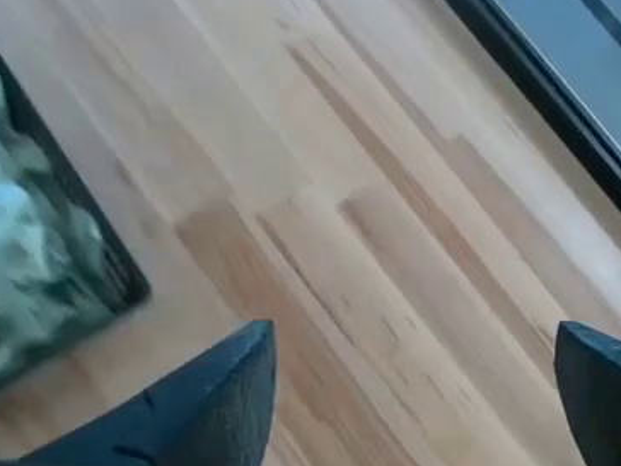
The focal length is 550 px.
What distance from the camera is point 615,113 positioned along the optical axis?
1.55 m

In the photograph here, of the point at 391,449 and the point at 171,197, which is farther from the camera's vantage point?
the point at 171,197

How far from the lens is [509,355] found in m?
0.34

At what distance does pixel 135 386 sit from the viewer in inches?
11.88

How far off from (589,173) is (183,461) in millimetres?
417

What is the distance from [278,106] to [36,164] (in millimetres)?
154

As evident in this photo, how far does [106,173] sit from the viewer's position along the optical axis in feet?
1.11

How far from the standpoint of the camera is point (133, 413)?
0.234ft

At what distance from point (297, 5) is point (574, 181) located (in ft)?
0.79

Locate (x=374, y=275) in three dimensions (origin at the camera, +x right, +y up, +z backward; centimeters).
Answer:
(4.1, -2.7, -34.7)

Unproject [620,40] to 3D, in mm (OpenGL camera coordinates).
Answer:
(981, 612, -1668)

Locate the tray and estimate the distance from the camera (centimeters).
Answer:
[98, 214], 27.4 centimeters

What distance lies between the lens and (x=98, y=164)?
0.34 metres

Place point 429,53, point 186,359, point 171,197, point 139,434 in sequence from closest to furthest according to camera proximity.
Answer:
point 139,434 → point 186,359 → point 171,197 → point 429,53

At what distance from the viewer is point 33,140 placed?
28.2 cm

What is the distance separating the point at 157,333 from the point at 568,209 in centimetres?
29.4

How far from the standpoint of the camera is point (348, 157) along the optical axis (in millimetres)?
372

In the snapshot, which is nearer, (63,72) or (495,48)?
(63,72)
